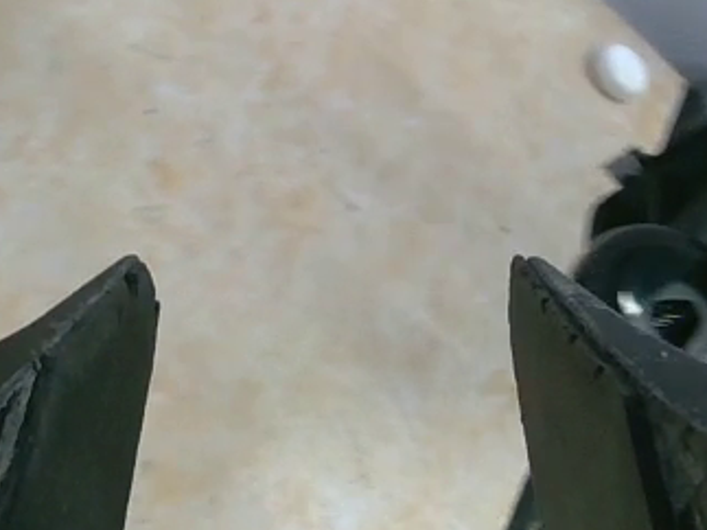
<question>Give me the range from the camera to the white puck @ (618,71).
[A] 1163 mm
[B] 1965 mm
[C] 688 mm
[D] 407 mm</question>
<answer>C</answer>
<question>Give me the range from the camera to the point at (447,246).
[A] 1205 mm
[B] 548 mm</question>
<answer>B</answer>
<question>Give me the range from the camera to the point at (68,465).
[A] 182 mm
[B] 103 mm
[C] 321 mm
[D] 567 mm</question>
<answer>B</answer>
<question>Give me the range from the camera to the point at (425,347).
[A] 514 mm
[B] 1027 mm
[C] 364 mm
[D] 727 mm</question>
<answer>A</answer>
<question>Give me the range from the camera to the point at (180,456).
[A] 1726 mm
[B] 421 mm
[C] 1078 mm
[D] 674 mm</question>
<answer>B</answer>
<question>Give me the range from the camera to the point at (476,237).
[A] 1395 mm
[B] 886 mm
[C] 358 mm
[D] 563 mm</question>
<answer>D</answer>
